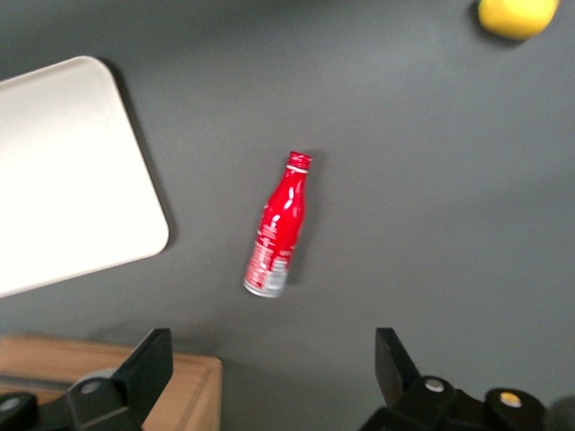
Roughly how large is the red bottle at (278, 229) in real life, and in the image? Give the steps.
Real size: about 18.4 cm
Endpoints: (260, 295), (300, 153)
Apparent size = sqrt((300 - 260)^2 + (295 - 153)^2) = 148 px
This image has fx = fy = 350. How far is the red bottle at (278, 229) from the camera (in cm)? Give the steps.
Depth = focal length * real size / apparent size = 350 * 18.4 / 148 = 43.5 cm
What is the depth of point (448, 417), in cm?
8.4
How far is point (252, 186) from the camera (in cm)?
45.3
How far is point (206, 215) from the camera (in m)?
0.463
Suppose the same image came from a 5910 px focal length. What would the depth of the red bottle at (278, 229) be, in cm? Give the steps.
Depth = focal length * real size / apparent size = 5910 * 18.4 / 148 = 734.8 cm
